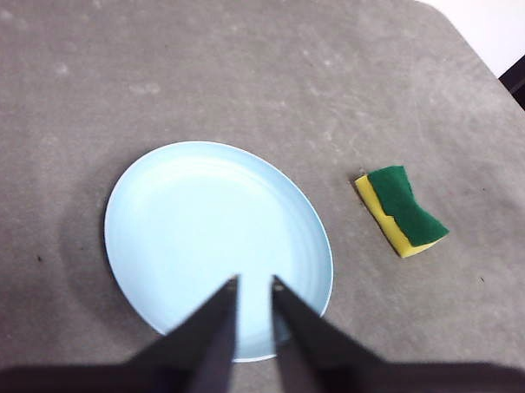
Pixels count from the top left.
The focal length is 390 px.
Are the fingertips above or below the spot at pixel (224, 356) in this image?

above

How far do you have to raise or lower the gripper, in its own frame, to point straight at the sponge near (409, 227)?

down: 4.1 inches

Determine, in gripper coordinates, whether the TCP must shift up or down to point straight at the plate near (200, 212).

down

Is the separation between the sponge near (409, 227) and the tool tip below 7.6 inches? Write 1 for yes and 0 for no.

0

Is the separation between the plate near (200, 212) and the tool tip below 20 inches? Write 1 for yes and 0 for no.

1

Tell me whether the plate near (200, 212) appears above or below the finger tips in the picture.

above

